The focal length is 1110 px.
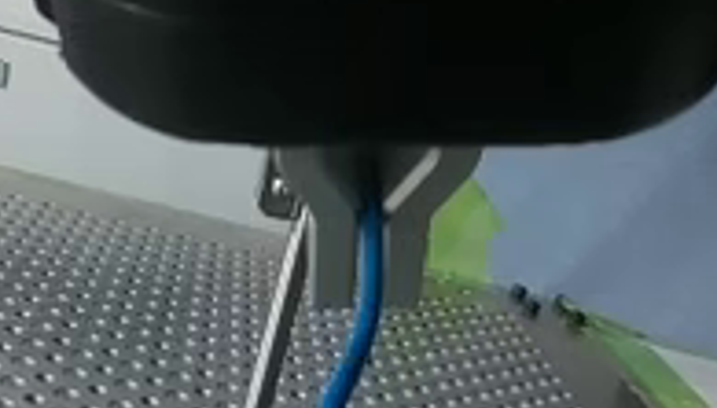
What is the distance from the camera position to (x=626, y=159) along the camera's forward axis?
1044mm

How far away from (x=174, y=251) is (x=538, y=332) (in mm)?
219

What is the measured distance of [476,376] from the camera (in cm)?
55.3

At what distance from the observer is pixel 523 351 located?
0.622 m

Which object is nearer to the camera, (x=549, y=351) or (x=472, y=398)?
(x=472, y=398)

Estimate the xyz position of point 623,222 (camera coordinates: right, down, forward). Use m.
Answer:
(0.225, 0.016, 0.973)

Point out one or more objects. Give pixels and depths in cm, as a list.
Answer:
- thin metal post (259, 391): 31.9 cm

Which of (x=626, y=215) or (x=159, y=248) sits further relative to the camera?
(x=626, y=215)

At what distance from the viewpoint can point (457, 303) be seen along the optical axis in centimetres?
68.1

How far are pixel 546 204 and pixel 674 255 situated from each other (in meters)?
0.115

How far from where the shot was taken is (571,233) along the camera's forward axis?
95.7cm

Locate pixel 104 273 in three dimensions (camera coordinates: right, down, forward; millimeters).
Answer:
(-126, 35, 546)

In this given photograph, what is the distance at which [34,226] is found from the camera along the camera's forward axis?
589 millimetres

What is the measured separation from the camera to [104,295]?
515 mm

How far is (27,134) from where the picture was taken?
1.112 meters

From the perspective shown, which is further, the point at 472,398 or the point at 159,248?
the point at 159,248

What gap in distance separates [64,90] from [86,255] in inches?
22.88

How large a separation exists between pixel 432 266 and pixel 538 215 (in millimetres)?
269
